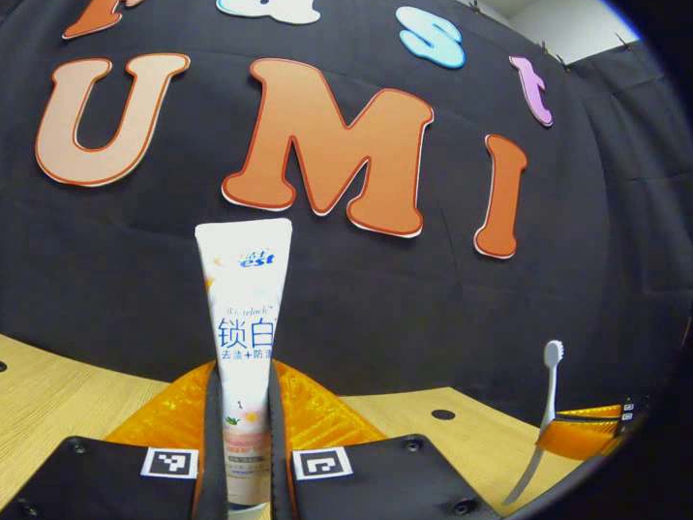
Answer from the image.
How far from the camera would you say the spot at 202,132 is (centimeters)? 43.7
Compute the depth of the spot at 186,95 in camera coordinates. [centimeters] 41.3
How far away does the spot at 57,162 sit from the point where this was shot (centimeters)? 33.7
